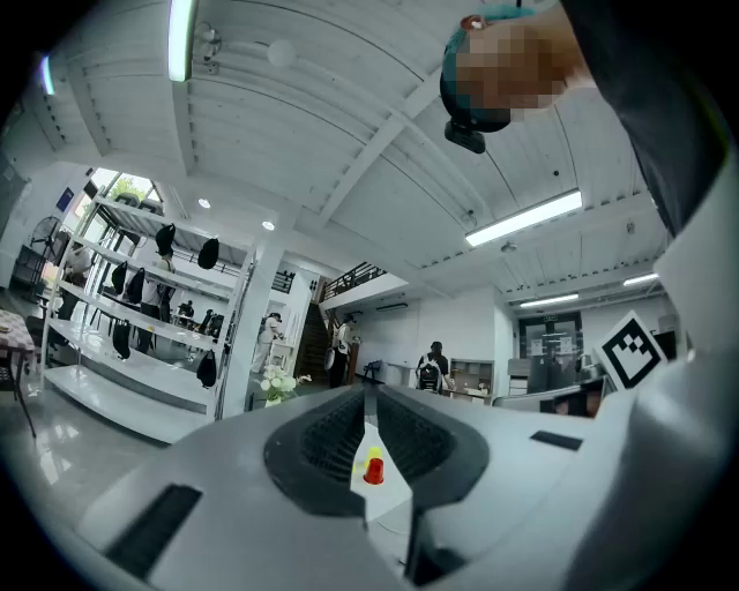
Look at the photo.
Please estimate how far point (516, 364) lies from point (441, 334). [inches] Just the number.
63.9
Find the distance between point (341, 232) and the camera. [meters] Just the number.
2.391
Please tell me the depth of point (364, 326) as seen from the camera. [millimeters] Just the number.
5590
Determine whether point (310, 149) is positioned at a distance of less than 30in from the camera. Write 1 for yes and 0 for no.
0
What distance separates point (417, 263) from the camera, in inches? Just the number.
120.9
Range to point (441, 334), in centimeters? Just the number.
364.8
